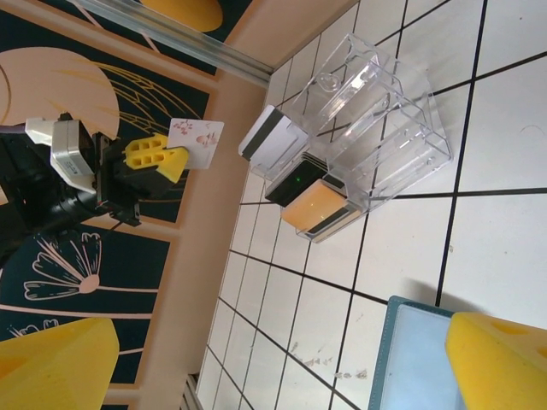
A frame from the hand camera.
Q1. Is the surface at <319, 180> less than 9 inches out from the lens? Reply YES or NO.
A1. NO.

Q2. For the surface at <314, 17> and the surface at <443, 223>, how much farther from the camera is the first?
A2. 12.7 inches.

Q3. Farther one, the surface at <222, 42> or the surface at <354, 395>?
A3. The surface at <222, 42>.

Q4. In this image, is the surface at <14, 151> over 30 inches away from the camera? Reply YES or NO.
A4. NO.

Q5. What distance separates the surface at <349, 291> from the surface at <443, 223>?
A5. 4.9 inches.

Q6. Distance of the surface at <349, 291> from the lens?
A6. 13.9 inches.

